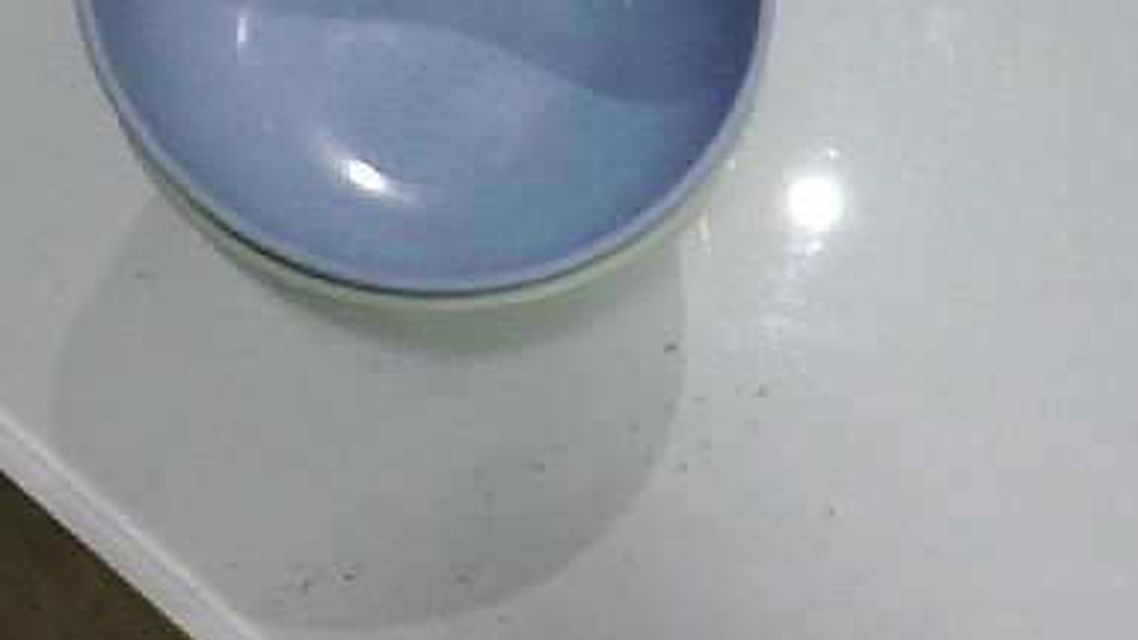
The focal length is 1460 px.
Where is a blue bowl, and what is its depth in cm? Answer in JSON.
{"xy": [434, 48], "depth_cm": 34.0}
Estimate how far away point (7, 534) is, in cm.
111.0
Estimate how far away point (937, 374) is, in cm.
34.1
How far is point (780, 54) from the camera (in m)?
0.372
